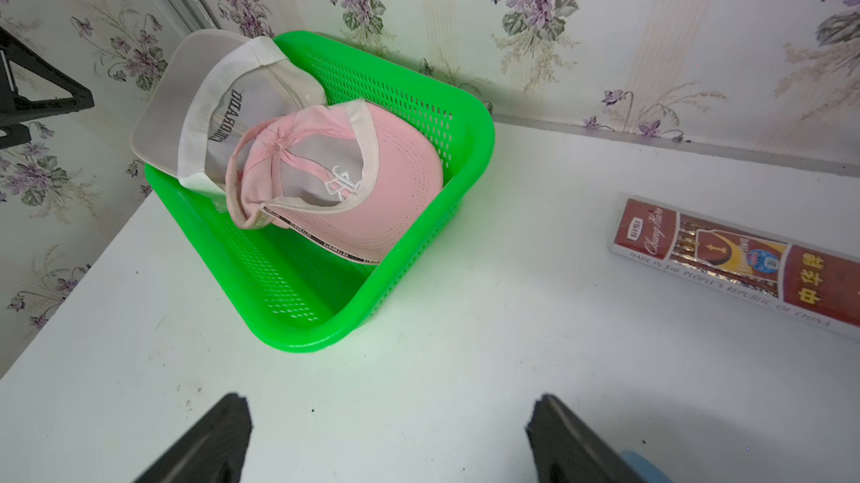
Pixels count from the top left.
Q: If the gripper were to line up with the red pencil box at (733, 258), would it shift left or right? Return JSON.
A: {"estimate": "right"}
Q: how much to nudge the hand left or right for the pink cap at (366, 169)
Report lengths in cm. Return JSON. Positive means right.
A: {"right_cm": -2.2}
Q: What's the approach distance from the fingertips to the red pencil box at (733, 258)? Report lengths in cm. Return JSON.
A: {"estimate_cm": 16.4}
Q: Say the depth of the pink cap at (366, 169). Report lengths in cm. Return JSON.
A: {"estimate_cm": 40.4}
